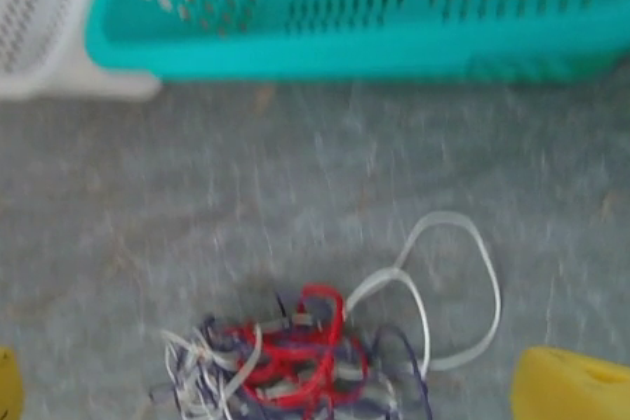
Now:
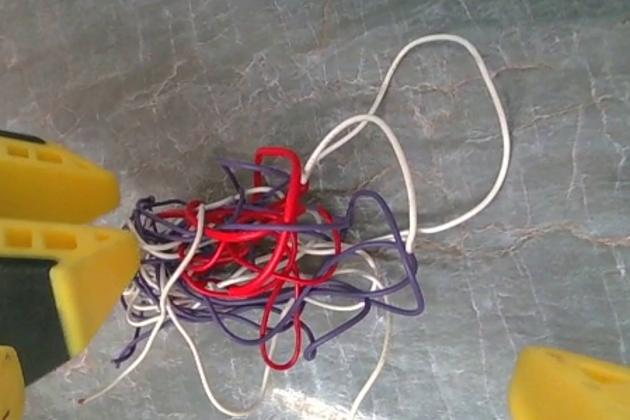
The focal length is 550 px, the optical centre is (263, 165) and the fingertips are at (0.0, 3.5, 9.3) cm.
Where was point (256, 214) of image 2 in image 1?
[300, 338]
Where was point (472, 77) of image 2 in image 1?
[473, 250]
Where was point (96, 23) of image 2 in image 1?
[174, 168]
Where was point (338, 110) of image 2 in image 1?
[370, 261]
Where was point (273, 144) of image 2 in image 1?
[317, 283]
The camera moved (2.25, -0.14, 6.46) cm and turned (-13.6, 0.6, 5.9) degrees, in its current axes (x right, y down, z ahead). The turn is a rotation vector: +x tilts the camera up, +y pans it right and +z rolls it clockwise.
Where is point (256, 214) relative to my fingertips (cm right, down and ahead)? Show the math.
Match in image 1: (300, 338)
Lens distortion: small
With the camera's turn undone = (300, 338) rotated by (13.6, -0.6, -5.9) degrees = (303, 198)
Shift in x = 303 − 256 = 47 px
Pixels from centre = 303 − 263 = 40 px
Depth = (focal length × move right − pixels from centre × move ahead) ÷ shift = (550 × 2.25 − 40 × 6.46) ÷ 47 = (1237.5 − 258.4) ÷ 47 = 979.1 ÷ 47 = 20.8 cm
Right of the camera = (x − centre x) × depth ÷ focal length = (256 − 263) × 20.8 ÷ 550 = -0.3 cm
Down from the camera = (y − centre y) × depth ÷ focal length = (214 − 165) × 20.8 ÷ 550 = 1.9 cm
Offset = (right, down, depth) − fingertips = (-0.3, 1.9, 20.8) − (0.0, 3.5, 9.3) = (-0.3, -1.6, 11.5) cm
Between the fingers? no
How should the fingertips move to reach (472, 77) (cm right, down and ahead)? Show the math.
Match in image 1: (473, 250)
Lens distortion: small
With the camera's turn undone = (473, 250) rotated by (13.6, -0.6, -5.9) degrees = (467, 97)
Shift in y = 97 − 77 = 20 px
Pixels from centre = 97 − 165 = -68 px
Depth = (focal length × move down − pixels from centre × move ahead) ÷ shift = (550 × (-0.14) − (-68) × 6.46) ÷ 20 = (-77 − (-439.28)) ÷ 20 = 362.28 ÷ 20 = 18.1 cm
Right of the camera = (x − centre x) × depth ÷ focal length = (472 − 263) × 18.1 ÷ 550 = 6.9 cm
Down from the camera = (y − centre y) × depth ÷ focal length = (77 − 165) × 18.1 ÷ 550 = -2.9 cm
Offset = (right, down, depth) − fingertips = (6.9, -2.9, 18.1) − (0.0, 3.5, 9.3) = (6.9, -6.4, 8.8) cm
Between the fingers? no
